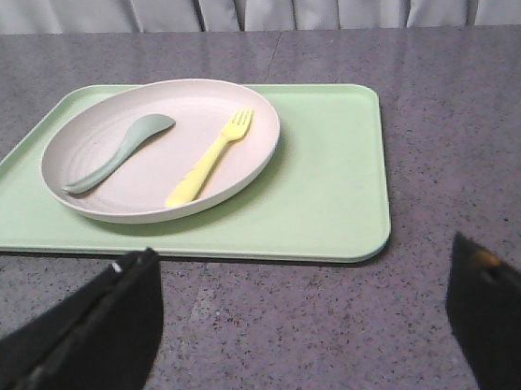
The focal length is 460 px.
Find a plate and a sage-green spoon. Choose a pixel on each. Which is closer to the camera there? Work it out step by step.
Plate: pixel (132, 195), depth ≈ 41.6 cm
Sage-green spoon: pixel (151, 123), depth ≈ 48.3 cm
Depths: 41.6 < 48.3
Closer to the camera: plate
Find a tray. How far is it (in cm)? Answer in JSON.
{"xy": [317, 203], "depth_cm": 39.8}
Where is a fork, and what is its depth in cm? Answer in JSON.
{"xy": [186, 191], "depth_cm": 41.1}
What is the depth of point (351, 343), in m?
0.296
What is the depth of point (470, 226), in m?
0.369
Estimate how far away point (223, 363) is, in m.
0.291
